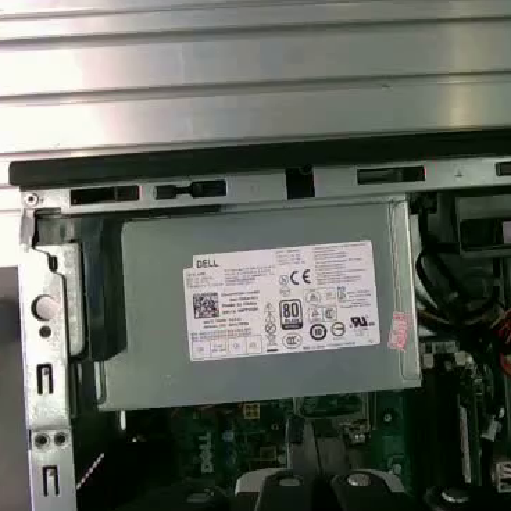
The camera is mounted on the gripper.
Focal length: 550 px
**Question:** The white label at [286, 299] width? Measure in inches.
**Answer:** My estimate is 1.7 inches.

